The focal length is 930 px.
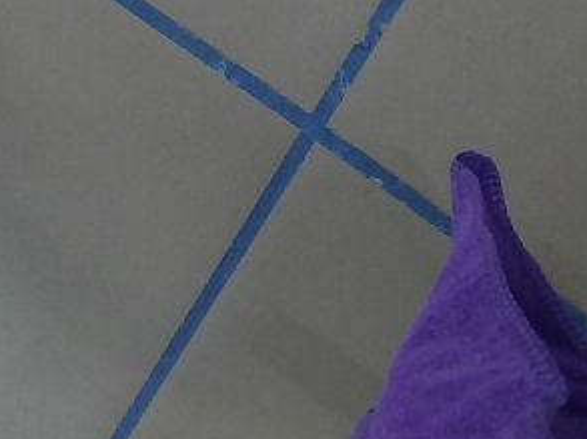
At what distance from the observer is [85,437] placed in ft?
1.93

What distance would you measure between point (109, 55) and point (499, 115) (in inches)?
8.75

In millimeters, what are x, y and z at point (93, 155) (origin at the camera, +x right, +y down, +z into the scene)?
(-120, -38, 552)

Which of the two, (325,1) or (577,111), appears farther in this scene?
(325,1)

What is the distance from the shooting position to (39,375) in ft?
1.94

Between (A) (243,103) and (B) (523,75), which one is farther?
(A) (243,103)

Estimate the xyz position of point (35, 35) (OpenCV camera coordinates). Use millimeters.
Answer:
(-153, -109, 554)

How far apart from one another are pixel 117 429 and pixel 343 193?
21.6 cm

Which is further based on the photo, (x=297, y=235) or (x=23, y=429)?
(x=23, y=429)

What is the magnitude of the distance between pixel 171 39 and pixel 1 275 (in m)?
0.19

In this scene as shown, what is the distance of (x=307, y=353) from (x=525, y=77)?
18.6cm

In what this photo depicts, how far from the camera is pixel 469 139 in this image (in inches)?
18.67

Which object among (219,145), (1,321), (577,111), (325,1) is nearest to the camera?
(577,111)

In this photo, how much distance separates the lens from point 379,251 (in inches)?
19.64

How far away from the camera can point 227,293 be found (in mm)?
534

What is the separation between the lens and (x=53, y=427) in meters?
0.59

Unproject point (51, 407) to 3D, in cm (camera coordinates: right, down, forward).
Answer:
(-16.0, 12.4, 59.3)

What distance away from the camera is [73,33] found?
54.4 cm

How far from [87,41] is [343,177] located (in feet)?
0.56

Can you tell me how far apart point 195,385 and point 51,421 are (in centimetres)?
11.5

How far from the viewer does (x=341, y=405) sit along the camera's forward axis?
1.705 feet

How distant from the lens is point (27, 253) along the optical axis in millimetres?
580

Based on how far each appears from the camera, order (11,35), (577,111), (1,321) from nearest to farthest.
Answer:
(577,111)
(11,35)
(1,321)
